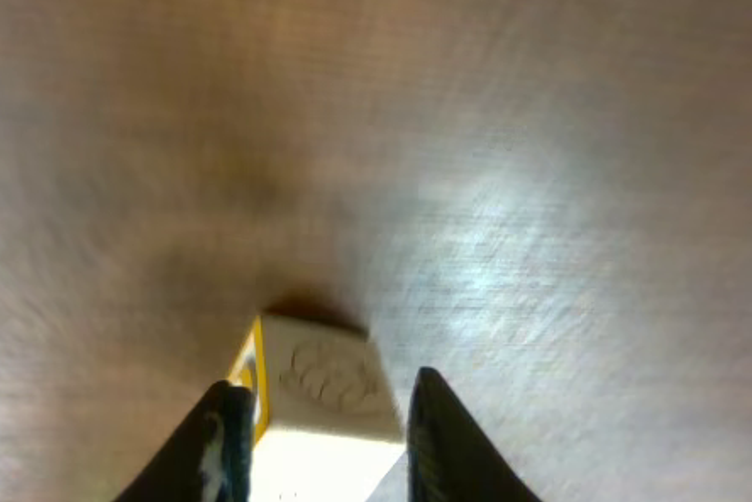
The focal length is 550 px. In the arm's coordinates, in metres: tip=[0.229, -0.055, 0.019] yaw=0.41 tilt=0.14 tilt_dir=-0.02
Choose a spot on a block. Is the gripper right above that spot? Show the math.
Block: pixel (307, 365)
Going straight down, the gripper lands at: (288, 296)
Gap right in the image: about 0.003 m
Gap up in the image: about -0.009 m
Image right, in the arm's axes = (cos(yaw), sin(yaw)) = (cos(0.41), sin(0.41)) = (0.917, 0.399)
Image up, in the arm's axes = (-sin(yaw), cos(yaw)) = (-0.399, 0.917)
Move = gap right * image right + gap up * image up = 0.003 * (0.917, 0.399) + (-0.009) * (-0.399, 0.917) = (0.006, -0.007) m
Target = tip + move = (0.229, -0.055) + (0.006, -0.007) = (0.235, -0.062) m
Distance to move = sqrt(0.006^2 + (-0.007)^2) = 0.009 m
Lined up (within 0.02 m)? 0.009 < 0.02, so yes
